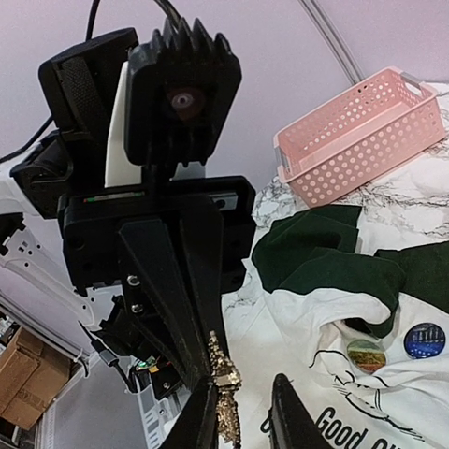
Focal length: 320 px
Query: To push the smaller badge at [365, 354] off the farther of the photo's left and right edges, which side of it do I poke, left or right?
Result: right
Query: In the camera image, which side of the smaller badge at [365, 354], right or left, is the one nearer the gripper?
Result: left
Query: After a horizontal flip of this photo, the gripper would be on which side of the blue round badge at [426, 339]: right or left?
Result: right
